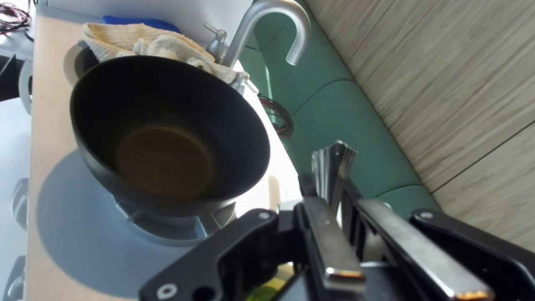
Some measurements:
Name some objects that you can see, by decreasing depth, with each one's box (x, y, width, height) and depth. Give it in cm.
1. coiled black cable: [258, 94, 35, 44], 185.6 cm
2. green sofa: [239, 0, 201, 218], 174.2 cm
3. blue cloth: [102, 15, 79, 18], 47.4 cm
4. beige towel: [82, 23, 155, 61], 41.0 cm
5. black wok: [70, 56, 200, 161], 32.1 cm
6. gray toy stove: [113, 196, 123, 50], 27.3 cm

